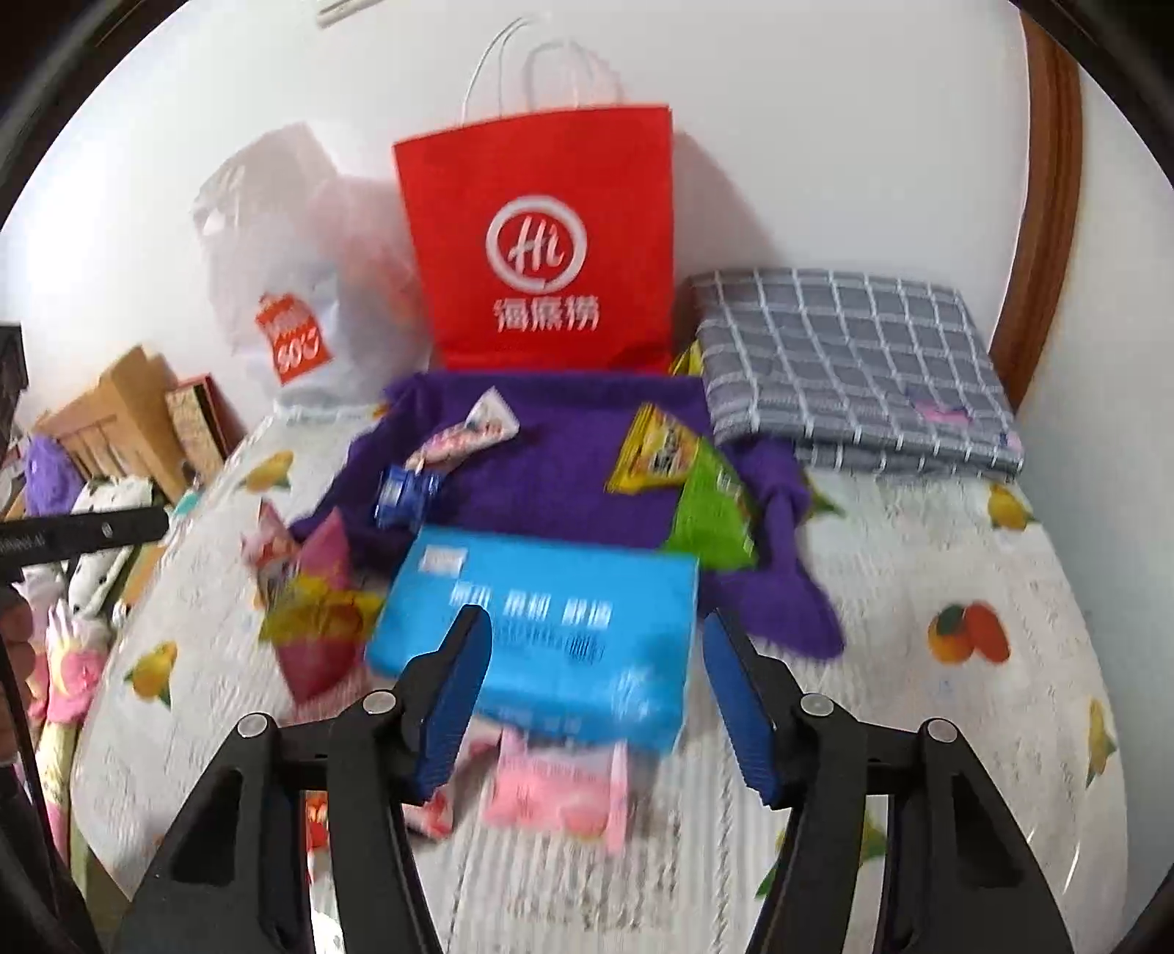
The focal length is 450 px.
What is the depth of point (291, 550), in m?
0.25
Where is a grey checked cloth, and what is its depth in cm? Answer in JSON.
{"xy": [874, 372], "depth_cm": 35.3}
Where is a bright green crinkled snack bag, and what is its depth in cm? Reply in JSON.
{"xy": [715, 514], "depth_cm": 24.7}
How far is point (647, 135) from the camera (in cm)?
25.4
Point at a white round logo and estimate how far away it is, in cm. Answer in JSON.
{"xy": [536, 230], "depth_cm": 31.7}
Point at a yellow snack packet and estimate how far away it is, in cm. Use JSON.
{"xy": [658, 452], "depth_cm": 30.6}
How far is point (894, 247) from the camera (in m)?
0.36
